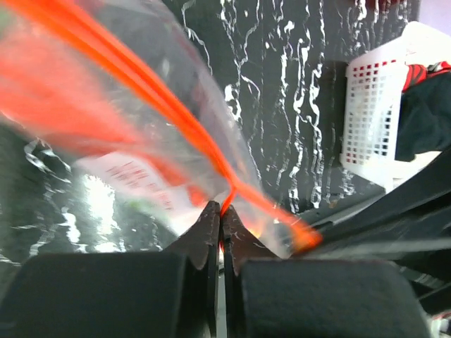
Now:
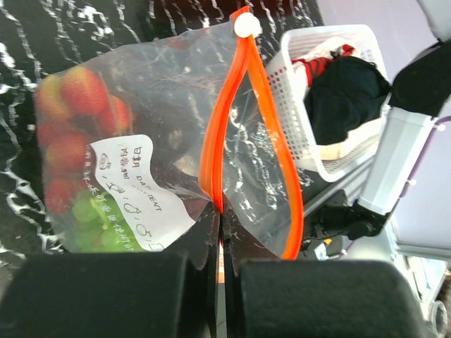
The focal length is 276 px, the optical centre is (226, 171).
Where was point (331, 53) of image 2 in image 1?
[429, 66]
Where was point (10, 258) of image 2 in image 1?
[55, 163]
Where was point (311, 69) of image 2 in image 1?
[412, 73]
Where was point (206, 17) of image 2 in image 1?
out of view
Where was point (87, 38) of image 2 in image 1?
out of view
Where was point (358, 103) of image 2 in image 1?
[440, 127]
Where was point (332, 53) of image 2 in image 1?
[430, 66]
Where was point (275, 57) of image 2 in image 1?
[383, 47]
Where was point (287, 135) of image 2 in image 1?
[359, 135]
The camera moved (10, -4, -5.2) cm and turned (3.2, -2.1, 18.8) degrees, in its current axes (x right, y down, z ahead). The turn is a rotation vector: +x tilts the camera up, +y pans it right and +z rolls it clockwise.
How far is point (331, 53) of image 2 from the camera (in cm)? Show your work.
Same point in image 1: (429, 66)
Lens distortion: small
Corrected for the turn = (429, 66) rotated by (-3.2, 2.1, -18.8) degrees = (397, 20)
Parallax in x = 397 - 331 = 66 px
Pixels from centre = 397 - 226 = 171 px
Depth = (focal length * move right - pixels from centre * move ahead) / parallax = (276 * 10 - 171 * (-5.2)) / 66 = (2760 - (-889.2)) / 66 = 3649.2 / 66 = 55.3 cm
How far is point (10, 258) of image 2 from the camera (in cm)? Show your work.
Same point in image 1: (55, 163)
Lens distortion: small
Corrected for the turn = (55, 163) rotated by (-3.2, 2.1, -18.8) degrees = (77, 231)
Parallax in x = 77 - 10 = 67 px
Pixels from centre = 77 - 226 = -149 px
Depth = (focal length * move right - pixels from centre * move ahead) / parallax = (276 * 10 - (-149) * (-5.2)) / 67 = (2760 - 774.8) / 67 = 1985.2 / 67 = 29.6 cm
